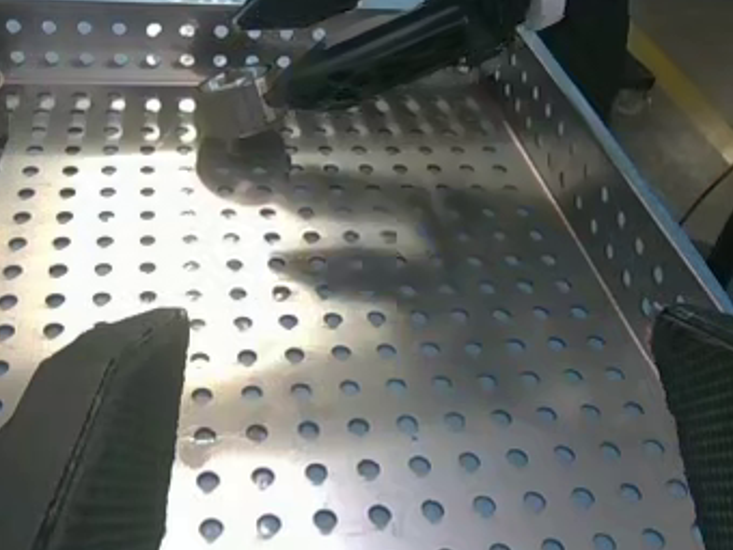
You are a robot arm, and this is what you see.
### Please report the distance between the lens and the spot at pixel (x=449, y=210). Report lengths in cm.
It's 33.8 cm away.

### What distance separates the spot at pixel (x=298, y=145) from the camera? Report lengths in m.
The camera is 0.358 m from the spot at pixel (x=298, y=145).

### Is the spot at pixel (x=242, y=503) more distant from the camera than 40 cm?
No.

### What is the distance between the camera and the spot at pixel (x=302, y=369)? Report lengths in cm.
Roughly 25.9 cm from the viewpoint.

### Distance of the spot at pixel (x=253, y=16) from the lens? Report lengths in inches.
Estimated at 14.1 in.

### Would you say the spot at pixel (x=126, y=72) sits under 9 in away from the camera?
No.

